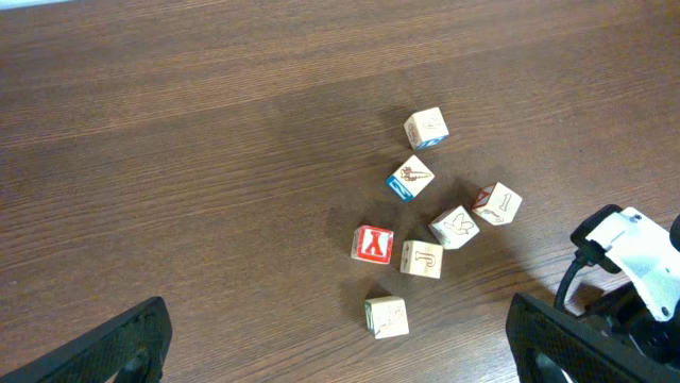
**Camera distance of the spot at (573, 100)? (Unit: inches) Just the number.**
16.3

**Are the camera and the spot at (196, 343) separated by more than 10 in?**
yes

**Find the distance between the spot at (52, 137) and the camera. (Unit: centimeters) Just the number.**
32.2

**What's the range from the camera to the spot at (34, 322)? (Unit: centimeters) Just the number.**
28.9

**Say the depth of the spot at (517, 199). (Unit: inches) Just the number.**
13.5

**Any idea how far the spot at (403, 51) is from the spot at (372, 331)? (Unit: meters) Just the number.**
0.302

